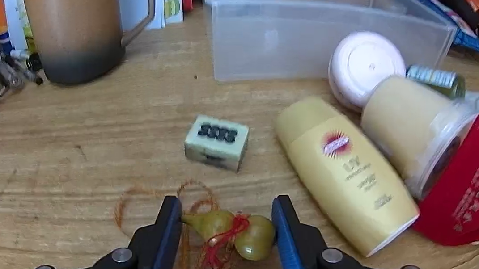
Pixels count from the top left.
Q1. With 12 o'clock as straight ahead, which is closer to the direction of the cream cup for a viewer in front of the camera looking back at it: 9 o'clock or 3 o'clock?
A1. 9 o'clock

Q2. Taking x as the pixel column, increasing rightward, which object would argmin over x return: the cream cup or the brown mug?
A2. the brown mug

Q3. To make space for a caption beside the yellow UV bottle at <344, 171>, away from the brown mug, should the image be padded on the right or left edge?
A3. right

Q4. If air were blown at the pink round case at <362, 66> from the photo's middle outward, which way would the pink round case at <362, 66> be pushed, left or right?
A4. right

